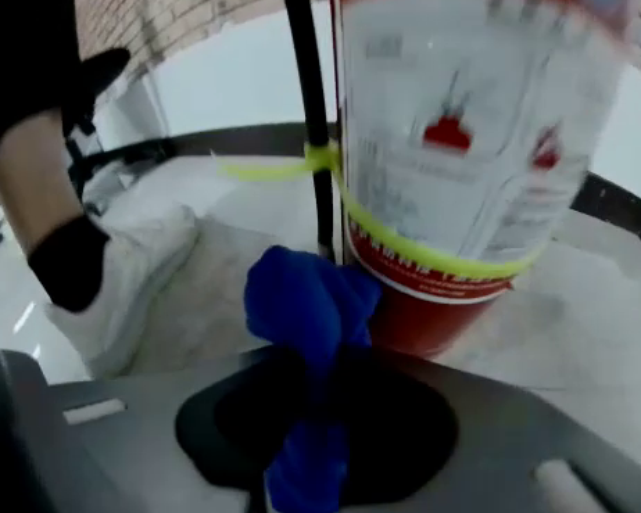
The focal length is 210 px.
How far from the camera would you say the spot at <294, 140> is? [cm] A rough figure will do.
about 47 centimeters
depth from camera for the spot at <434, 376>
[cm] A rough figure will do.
about 6 centimeters
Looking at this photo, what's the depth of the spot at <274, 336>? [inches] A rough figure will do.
about 4 inches
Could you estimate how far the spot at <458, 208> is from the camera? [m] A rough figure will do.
about 0.06 meters
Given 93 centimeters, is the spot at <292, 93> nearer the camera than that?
yes
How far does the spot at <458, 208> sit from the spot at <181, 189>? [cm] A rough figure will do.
about 62 centimeters
